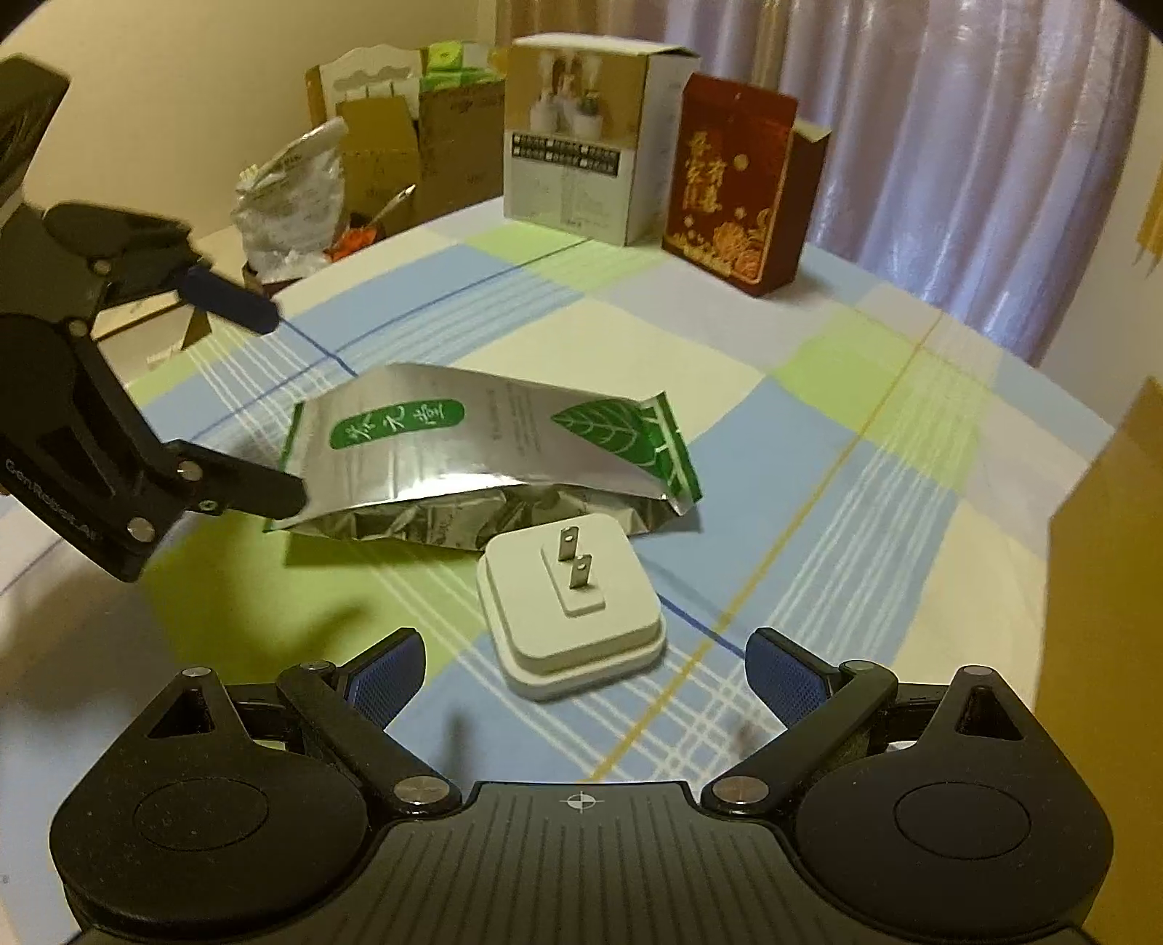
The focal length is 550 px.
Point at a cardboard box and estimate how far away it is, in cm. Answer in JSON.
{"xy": [749, 165], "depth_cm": 33.0}
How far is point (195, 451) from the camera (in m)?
0.128
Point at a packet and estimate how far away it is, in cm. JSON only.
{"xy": [450, 457], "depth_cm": 21.2}
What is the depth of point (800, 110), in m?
0.989
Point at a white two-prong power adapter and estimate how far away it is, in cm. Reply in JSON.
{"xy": [567, 595], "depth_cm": 18.7}
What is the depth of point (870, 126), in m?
0.921
